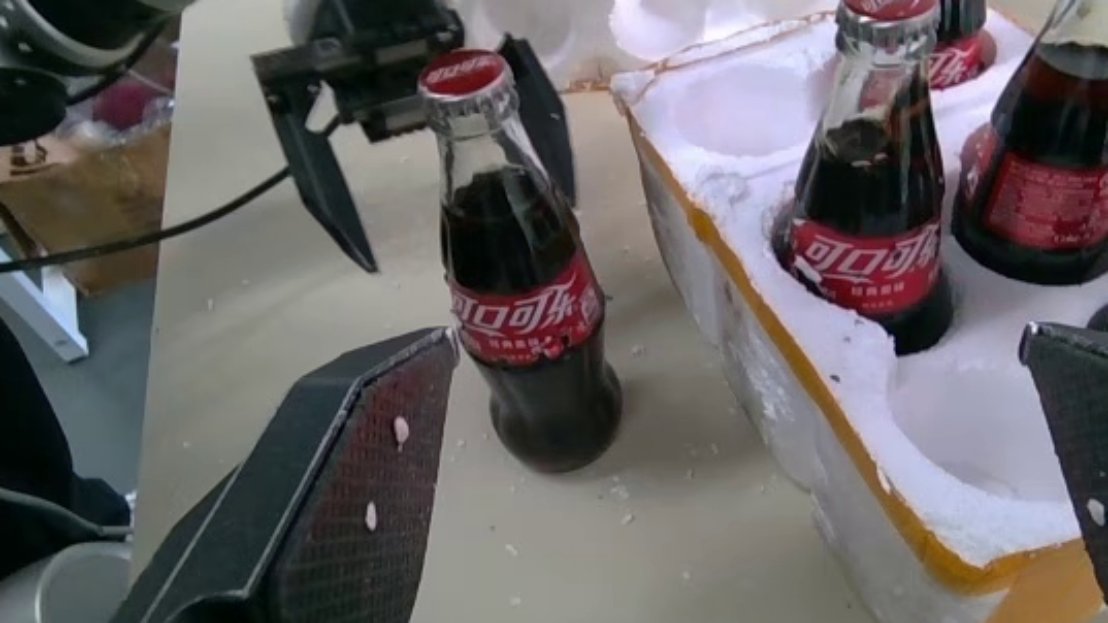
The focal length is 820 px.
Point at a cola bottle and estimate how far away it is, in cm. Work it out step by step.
Location: (527, 296)
Opposite edges: (446, 277), (580, 243)
Size in pixels = √((580 - 446)² + (277 - 243)²) = 138 px
True size ≈ 4.7 cm
Distance from the camera = focal length × true size / size in pixels = 820 × 4.7 / 138 = 27.9 cm
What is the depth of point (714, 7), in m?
0.485
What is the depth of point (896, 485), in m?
0.213
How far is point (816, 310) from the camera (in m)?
0.256
